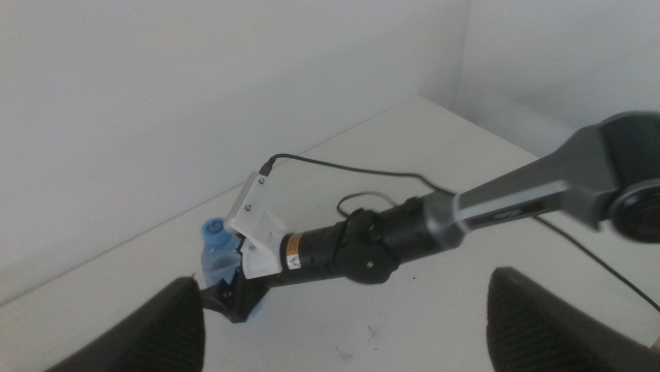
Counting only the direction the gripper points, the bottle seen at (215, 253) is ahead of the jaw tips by 351 millimeters.
